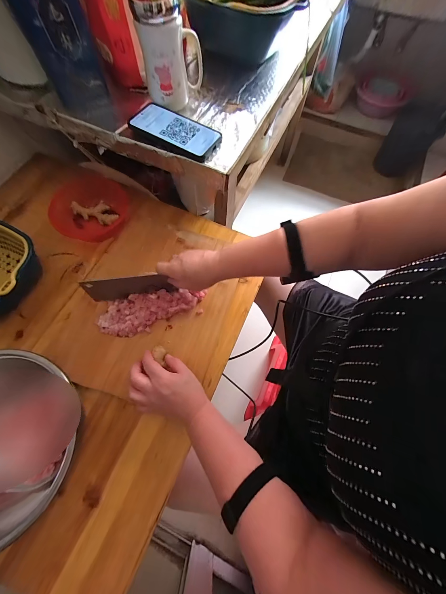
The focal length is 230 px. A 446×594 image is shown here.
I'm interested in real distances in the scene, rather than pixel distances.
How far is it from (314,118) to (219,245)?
1689mm

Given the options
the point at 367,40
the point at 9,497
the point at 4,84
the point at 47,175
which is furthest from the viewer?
the point at 367,40

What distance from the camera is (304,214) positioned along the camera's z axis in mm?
1430

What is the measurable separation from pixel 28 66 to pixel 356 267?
2.376 feet

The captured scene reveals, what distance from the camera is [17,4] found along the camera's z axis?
1.104ft

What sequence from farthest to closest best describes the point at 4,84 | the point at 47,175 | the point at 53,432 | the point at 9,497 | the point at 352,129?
the point at 352,129 → the point at 47,175 → the point at 4,84 → the point at 53,432 → the point at 9,497

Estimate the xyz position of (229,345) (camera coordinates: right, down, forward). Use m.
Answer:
(0.013, 0.102, 0.484)

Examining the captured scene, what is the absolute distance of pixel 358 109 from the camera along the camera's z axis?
63.30 inches

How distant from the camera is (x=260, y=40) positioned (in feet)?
1.61

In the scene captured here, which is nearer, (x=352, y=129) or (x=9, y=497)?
(x=9, y=497)

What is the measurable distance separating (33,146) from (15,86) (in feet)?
0.76

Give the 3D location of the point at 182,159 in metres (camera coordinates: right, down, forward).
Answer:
(-0.073, -0.248, 0.417)

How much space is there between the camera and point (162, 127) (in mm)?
425

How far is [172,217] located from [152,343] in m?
0.33

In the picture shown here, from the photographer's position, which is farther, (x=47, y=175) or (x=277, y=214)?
(x=277, y=214)

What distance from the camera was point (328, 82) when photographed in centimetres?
120.3

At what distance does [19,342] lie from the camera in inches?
18.78

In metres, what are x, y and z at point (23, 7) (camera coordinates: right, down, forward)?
(-0.293, -0.425, 0.341)

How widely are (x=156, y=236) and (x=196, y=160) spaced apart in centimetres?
25.0

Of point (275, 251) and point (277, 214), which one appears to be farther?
point (277, 214)

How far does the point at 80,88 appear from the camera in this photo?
44.0 cm

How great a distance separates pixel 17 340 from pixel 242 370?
29.16 inches

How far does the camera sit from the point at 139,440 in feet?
1.33
